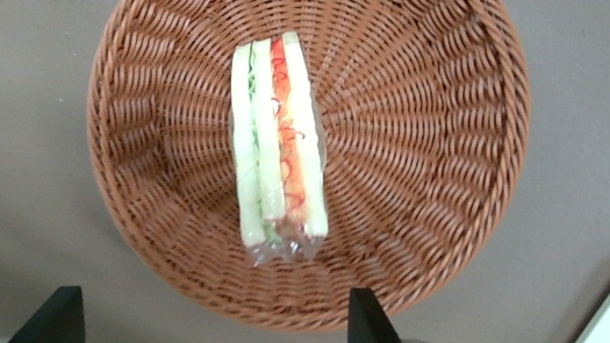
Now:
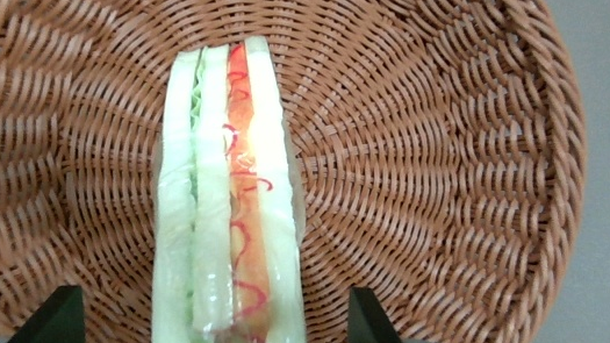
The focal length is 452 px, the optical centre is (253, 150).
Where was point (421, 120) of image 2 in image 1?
[414, 81]
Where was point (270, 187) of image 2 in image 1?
[303, 137]
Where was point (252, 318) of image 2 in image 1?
[296, 212]
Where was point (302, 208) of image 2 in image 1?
[325, 149]
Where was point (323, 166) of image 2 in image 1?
[343, 119]
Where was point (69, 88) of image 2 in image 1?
[161, 76]
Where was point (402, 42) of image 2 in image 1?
[398, 23]
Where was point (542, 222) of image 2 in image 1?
[499, 150]
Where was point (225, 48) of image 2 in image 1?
[268, 41]
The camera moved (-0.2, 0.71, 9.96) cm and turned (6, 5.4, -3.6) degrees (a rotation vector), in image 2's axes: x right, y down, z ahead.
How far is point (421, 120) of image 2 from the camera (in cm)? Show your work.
In image 1: (414, 81)
Lens distortion: small
With the camera's turn undone = (414, 81) rotated by (-6, -5.4, 3.6) degrees = (369, 139)
Parallax in x = 369 - 421 = -52 px
Pixels from centre = 369 - 253 = 116 px
Depth = (focal length * move right - pixels from centre * move ahead) / parallax = (452 * (-0.2) - 116 * 9.96) / (-52) = (-90.4 - 1155.36) / (-52) = -1245.76 / (-52) = 24.0 cm
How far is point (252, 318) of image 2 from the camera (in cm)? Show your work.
In image 1: (296, 212)
Lens distortion: small
With the camera's turn undone = (296, 212) rotated by (-6, -5.4, 3.6) degrees = (248, 262)
Parallax in y = 262 - 318 = -56 px
Pixels from centre = 262 - 150 = 112 px
Depth = (focal length * move down - pixels from centre * move ahead) / parallax = (452 * 0.71 - 112 * 9.96) / (-56) = (320.92 - 1115.52) / (-56) = -794.6 / (-56) = 14.2 cm
